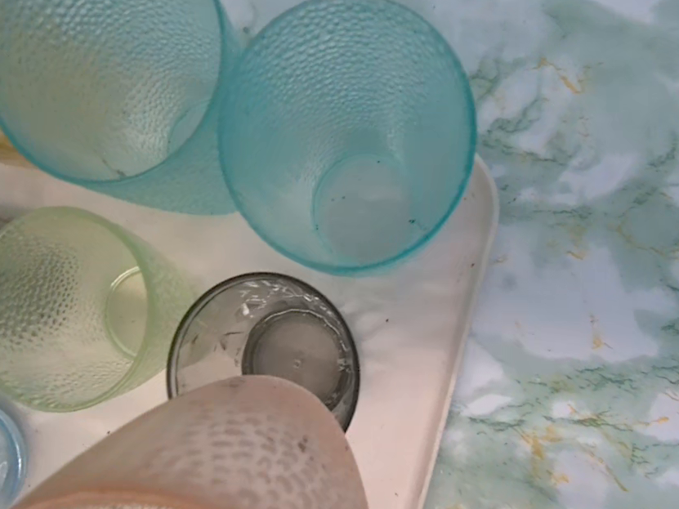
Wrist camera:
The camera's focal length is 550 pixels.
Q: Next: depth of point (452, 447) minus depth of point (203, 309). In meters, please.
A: Roughly 0.06 m farther from the camera.
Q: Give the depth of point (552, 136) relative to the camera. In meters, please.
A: That's 0.29 m.
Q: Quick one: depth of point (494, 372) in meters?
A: Approximately 0.28 m.
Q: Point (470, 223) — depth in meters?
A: Depth: 0.28 m.
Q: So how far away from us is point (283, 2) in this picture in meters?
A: I'd estimate 0.31 m.
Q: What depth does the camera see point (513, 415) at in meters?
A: 0.27 m, roughly.
